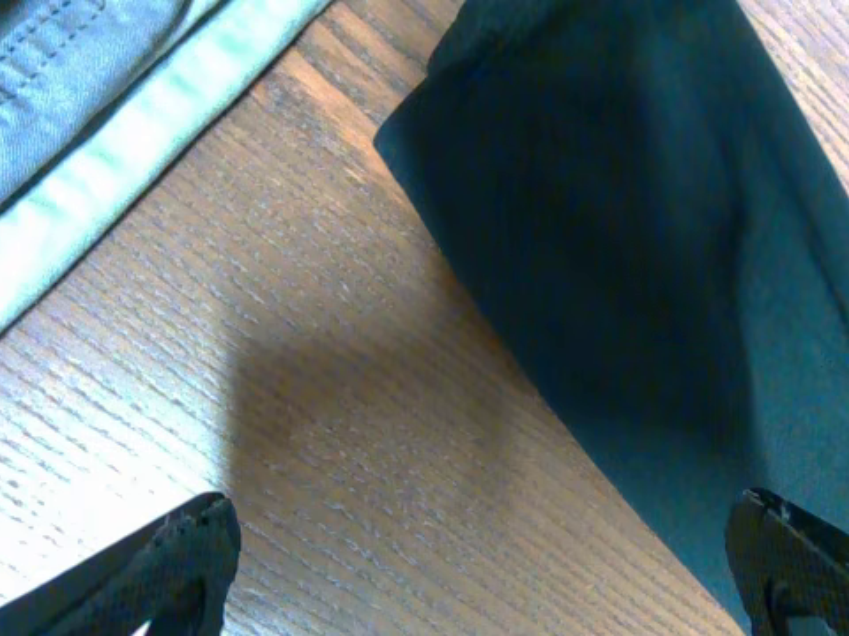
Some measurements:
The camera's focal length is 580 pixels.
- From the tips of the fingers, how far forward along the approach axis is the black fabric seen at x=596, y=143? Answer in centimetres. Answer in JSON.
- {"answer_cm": 10.5}
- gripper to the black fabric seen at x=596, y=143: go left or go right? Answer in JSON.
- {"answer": "right"}
